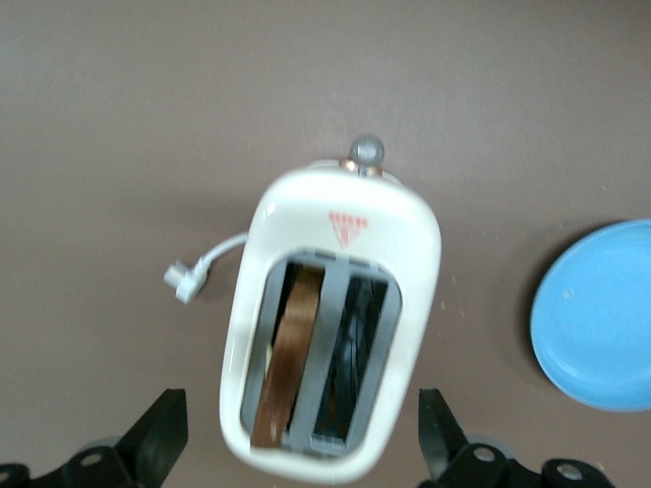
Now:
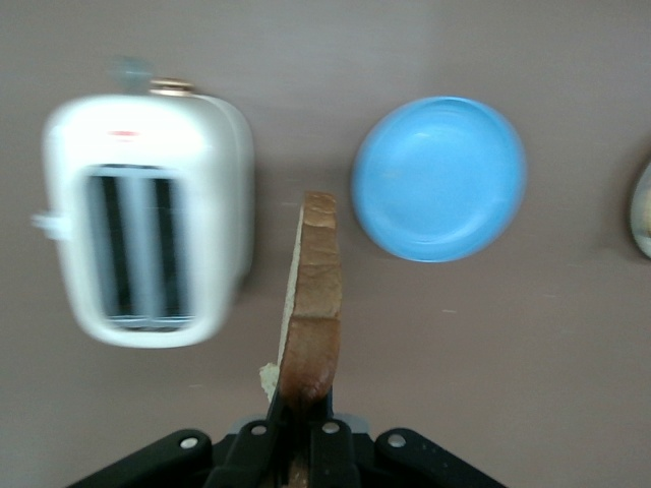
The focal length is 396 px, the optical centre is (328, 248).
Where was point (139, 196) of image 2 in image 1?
[341, 295]
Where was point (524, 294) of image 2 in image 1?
out of view
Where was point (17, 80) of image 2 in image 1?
[191, 128]
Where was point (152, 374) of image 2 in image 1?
[232, 467]
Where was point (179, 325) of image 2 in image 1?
[337, 454]
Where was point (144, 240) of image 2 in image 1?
[326, 345]
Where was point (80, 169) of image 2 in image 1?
[283, 250]
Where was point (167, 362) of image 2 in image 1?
hidden
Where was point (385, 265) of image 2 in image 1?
[538, 398]
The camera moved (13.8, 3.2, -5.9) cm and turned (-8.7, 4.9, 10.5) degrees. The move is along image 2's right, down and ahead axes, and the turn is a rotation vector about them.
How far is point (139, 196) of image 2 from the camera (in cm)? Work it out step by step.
In image 1: (341, 295)
Lens distortion: small
Corrected for the turn = (341, 295) rotated by (8.7, -4.9, -10.5) degrees = (310, 235)
Shift in x = 310 − 139 = 171 px
Pixels from centre = 310 − 328 = -18 px
Depth = (focal length × move right − pixels from centre × move ahead) / shift = (396 × 13.8 − (-18) × (-5.9)) / 171 = (5464.8 − 106.2) / 171 = 5358.6 / 171 = 31.3 cm
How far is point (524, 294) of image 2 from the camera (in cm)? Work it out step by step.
In image 1: out of view, so can't triangulate
Depth by eye ≈ 55.5 cm
